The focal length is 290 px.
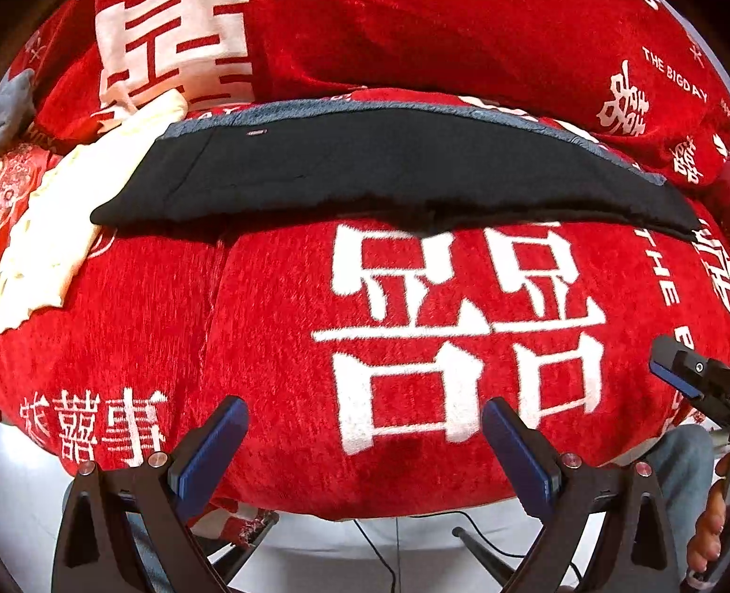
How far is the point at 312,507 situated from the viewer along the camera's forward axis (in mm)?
164

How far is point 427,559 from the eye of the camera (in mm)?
427

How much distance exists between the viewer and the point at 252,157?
23.2cm

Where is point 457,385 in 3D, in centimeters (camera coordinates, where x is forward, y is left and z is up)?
(15.8, -5.5, -5.2)

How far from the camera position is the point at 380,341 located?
0.167 m

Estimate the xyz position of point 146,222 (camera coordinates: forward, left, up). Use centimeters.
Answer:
(20.7, 20.1, 7.3)

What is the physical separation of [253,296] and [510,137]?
0.303m

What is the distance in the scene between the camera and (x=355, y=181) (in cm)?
19.8

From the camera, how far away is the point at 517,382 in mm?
158

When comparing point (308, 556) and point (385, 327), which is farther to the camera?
point (308, 556)

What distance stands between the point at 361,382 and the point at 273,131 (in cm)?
26.0

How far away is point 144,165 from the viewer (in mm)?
232

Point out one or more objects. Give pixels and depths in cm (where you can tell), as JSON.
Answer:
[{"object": "black pants", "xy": [362, 168], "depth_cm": 20.9}, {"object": "red seat cover", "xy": [276, 324], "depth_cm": 17.5}, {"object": "cream towel", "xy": [56, 219]}]

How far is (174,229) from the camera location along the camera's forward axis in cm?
21.1

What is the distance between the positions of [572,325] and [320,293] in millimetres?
178

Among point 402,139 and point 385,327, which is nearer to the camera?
point 385,327

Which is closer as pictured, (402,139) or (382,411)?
(382,411)

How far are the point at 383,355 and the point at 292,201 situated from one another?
121mm
